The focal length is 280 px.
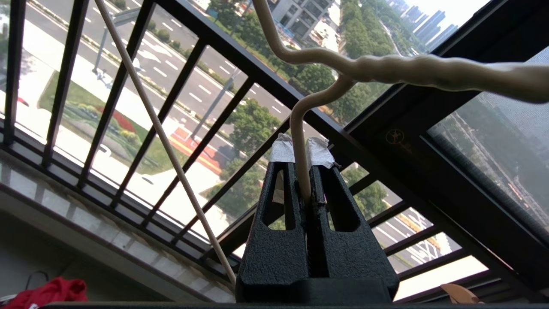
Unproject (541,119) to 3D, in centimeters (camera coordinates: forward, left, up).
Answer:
(53.7, -53.8, 7.2)

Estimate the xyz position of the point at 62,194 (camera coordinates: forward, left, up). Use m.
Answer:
(0.838, 0.637, -0.120)

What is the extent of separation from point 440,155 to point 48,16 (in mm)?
854

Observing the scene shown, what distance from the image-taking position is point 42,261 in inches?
34.77

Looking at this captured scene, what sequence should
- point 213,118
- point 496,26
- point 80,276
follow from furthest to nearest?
point 80,276, point 213,118, point 496,26

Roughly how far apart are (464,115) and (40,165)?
1102 millimetres

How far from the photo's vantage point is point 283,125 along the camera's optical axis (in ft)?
1.904

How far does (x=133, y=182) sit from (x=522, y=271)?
1.057 meters

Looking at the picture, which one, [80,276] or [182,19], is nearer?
[182,19]

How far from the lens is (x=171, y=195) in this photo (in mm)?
779

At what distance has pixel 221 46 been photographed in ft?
1.607

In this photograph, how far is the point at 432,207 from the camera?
598 millimetres

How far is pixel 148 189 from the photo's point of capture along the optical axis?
791 mm

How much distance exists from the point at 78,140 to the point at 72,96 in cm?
14.3

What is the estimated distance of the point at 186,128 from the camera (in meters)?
0.639

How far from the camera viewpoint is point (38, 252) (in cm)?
88.9

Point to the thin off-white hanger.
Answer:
(300, 128)

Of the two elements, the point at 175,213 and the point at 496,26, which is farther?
the point at 175,213
